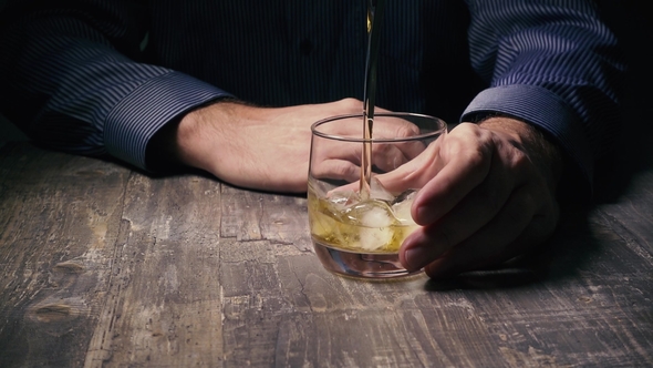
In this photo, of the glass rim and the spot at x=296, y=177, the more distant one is the spot at x=296, y=177.
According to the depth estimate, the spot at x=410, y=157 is 26 inches from the camera.
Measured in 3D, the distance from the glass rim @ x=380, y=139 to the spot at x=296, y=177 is 8 inches.
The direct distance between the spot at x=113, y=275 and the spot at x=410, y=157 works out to 8 inches.
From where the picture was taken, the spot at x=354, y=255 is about 26 inches away.
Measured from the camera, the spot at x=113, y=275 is 27 inches away.
